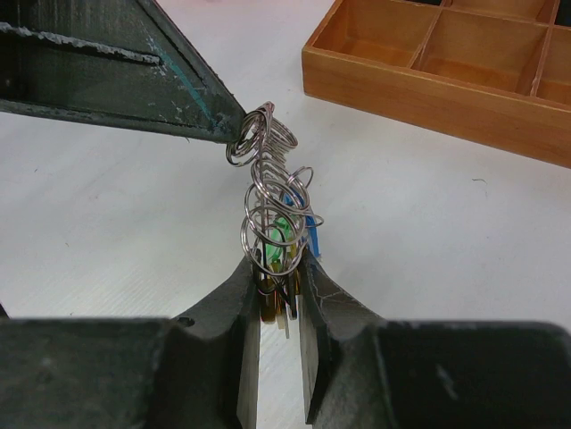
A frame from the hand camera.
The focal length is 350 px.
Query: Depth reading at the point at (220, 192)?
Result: Roughly 278 millimeters.
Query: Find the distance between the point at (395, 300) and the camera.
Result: Roughly 225 millimeters.
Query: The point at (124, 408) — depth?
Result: Roughly 29 millimeters.
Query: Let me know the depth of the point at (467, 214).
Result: Roughly 250 millimeters.
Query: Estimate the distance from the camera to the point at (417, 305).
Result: Roughly 223 millimeters.
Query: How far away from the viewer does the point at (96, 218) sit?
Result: Roughly 276 millimeters.
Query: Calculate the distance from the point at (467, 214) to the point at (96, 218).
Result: Roughly 283 millimeters.
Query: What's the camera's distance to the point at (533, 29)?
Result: Roughly 274 millimeters.
